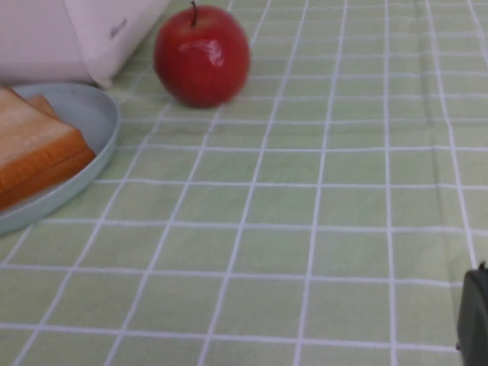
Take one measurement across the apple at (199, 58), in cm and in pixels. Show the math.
True span ≈ 8.1 cm
Opposite edges: (164, 86), (241, 27)
Span in the image = √((241 − 164)² + (86 − 27)²) = 97 px
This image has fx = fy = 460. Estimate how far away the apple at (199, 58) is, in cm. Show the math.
Distance from the camera = focal length × true span / span in the image = 460 × 8.1 / 97 = 38.4 cm
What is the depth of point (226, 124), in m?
0.388
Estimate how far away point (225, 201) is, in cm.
32.0
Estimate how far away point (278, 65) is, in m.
0.461
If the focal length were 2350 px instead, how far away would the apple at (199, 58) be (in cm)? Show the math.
Distance from the camera = focal length × true span / span in the image = 2350 × 8.1 / 97 = 196.2 cm
